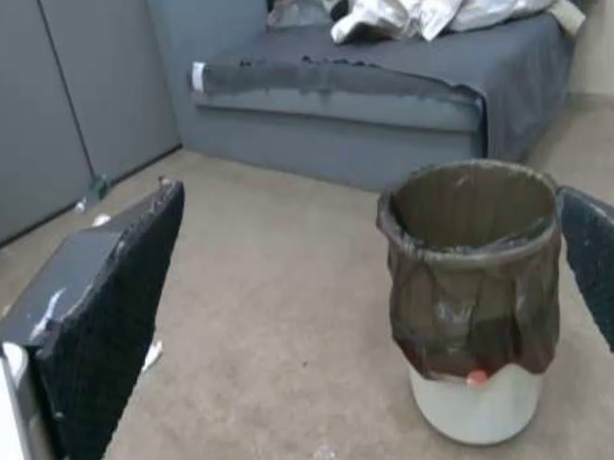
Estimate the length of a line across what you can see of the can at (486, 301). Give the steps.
Physical size ≈ 22.0 cm
Edge pixels: (389, 301), (558, 301)
Size in the image = 558 - 389 = 169 px
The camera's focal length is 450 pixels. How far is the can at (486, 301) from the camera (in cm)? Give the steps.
Depth = focal length · physical size / size in the image = 450 · 22.0 / 169 = 58.6 cm
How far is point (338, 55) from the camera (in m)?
1.324
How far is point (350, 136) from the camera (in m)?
1.320
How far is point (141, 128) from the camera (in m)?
1.954
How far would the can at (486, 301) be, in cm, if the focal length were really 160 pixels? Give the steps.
Depth = focal length · physical size / size in the image = 160 · 22.0 / 169 = 20.8 cm
